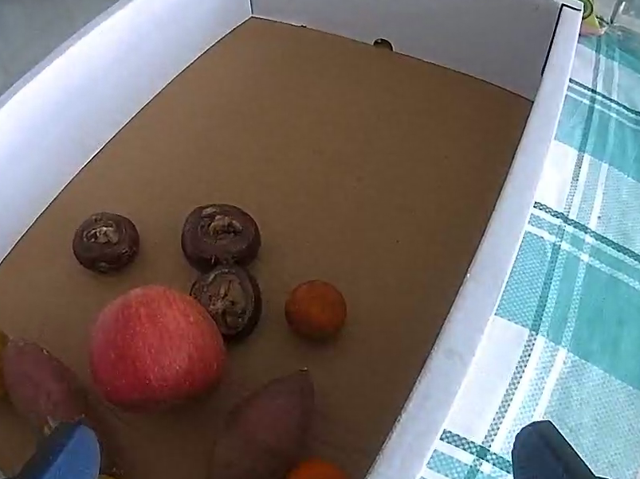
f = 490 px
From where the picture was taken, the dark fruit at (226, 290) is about 25.5 cm away.
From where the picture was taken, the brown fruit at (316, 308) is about 25.1 cm away.
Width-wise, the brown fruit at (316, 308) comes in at 3.2 cm.
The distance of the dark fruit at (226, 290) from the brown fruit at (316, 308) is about 4.7 cm.
